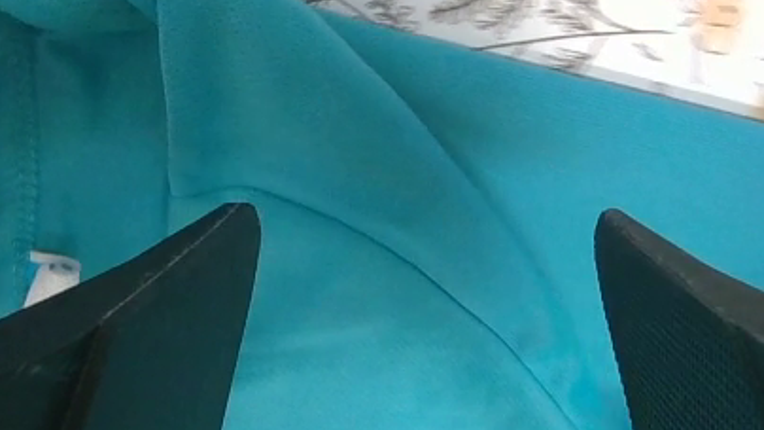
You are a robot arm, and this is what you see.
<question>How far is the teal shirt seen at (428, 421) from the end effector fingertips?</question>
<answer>around 3.4 inches</answer>
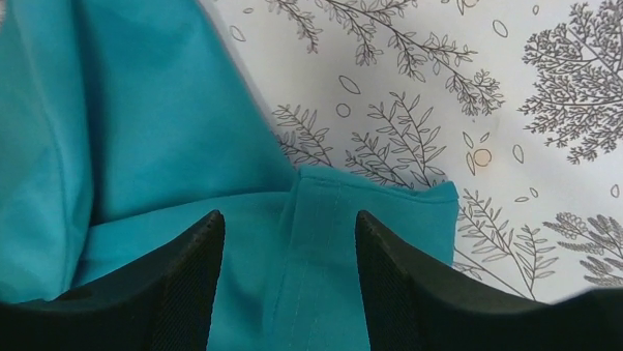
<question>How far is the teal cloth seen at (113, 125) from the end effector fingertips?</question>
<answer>around 3.9 inches</answer>
